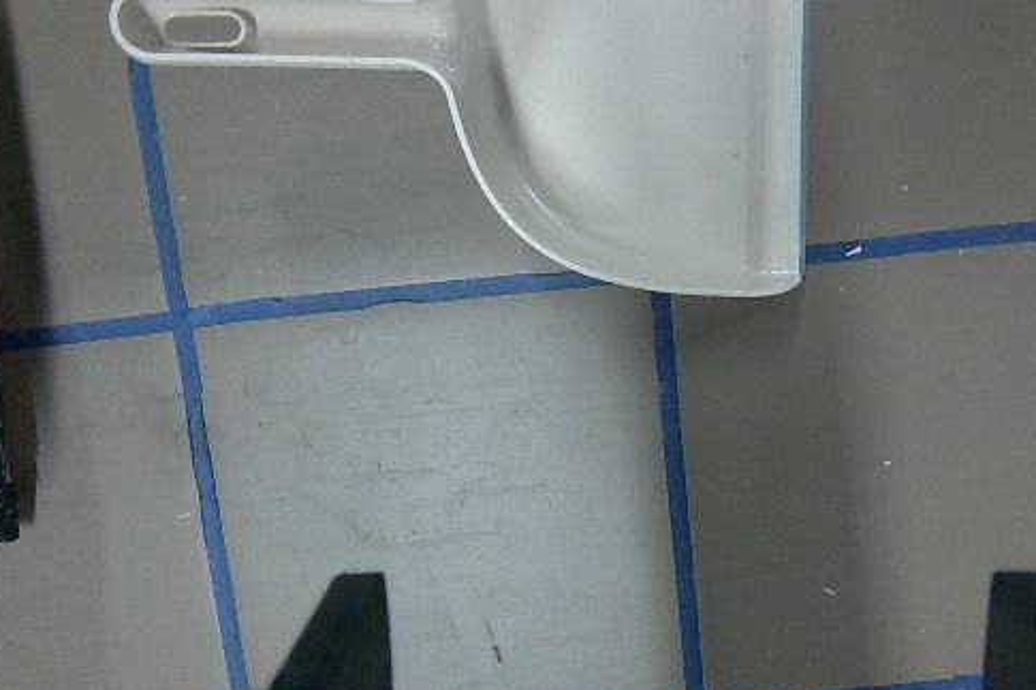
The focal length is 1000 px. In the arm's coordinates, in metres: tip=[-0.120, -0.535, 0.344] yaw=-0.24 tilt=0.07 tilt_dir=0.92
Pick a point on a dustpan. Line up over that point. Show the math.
Dustpan: at (646, 67)
Where the gripper would land: (636, 321)
Error right in the image ≈ 0.006 m
Error up in the image ≈ 0.123 m
Image right, in the arm's axes = (cos(yaw), sin(yaw)) = (cos(-0.24), sin(-0.24)) = (0.971, -0.238)
Image up, in the arm's axes = (-sin(yaw), cos(yaw)) = (0.238, 0.971)
Move = error right * image right + error up * image up = 0.006 * (0.971, -0.238) + 0.123 * (0.238, 0.971) = (0.035, 0.118) m
Target = tip + move = (-0.120, -0.535) + (0.035, 0.118) = (-0.085, -0.417) m
Distance to move = sqrt(0.035^2 + 0.118^2) = 0.123 m
Already lined up (within 0.02 m)? 0.123 >= 0.02, so no
